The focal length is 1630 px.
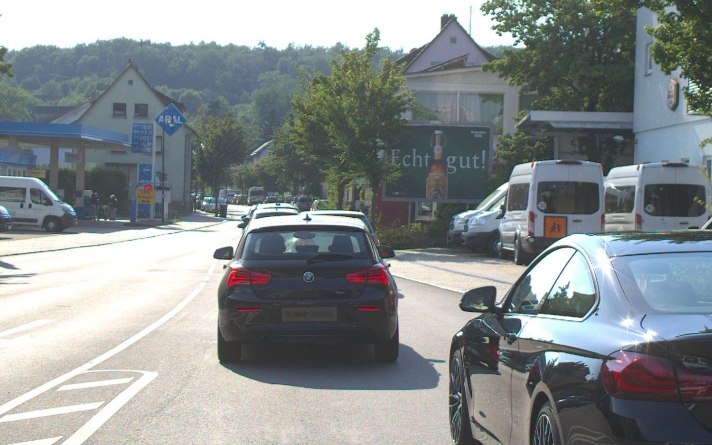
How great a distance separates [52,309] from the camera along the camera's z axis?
77.1 feet

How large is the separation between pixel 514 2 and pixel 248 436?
158 feet

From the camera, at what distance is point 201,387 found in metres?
13.8

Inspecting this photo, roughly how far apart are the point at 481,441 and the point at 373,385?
15.6 feet

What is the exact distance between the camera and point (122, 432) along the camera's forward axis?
35.9 ft

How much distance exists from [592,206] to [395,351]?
2657 centimetres

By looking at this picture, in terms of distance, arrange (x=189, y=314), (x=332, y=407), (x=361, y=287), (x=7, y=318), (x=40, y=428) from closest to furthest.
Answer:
(x=40, y=428), (x=332, y=407), (x=361, y=287), (x=7, y=318), (x=189, y=314)

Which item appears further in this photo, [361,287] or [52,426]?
[361,287]

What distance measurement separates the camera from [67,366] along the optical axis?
15.6 m

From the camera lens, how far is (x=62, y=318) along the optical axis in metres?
21.5

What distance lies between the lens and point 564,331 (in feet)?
25.0

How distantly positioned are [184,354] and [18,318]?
5328 millimetres

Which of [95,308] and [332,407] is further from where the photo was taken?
[95,308]

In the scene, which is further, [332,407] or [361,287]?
[361,287]

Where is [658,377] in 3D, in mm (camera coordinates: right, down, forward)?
(1131, 577, 6100)

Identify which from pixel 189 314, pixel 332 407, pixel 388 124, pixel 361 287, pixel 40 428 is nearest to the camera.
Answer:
pixel 40 428

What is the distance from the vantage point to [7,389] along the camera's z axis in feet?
43.8

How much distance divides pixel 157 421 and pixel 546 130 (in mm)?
47669

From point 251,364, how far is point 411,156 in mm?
41703

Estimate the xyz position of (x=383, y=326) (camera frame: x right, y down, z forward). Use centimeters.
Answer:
(25, 95, 1497)

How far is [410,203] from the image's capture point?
6314 cm

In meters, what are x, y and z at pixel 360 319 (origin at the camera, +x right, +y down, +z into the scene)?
(0.04, 0.88, 14.92)

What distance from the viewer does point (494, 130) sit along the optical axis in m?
56.9
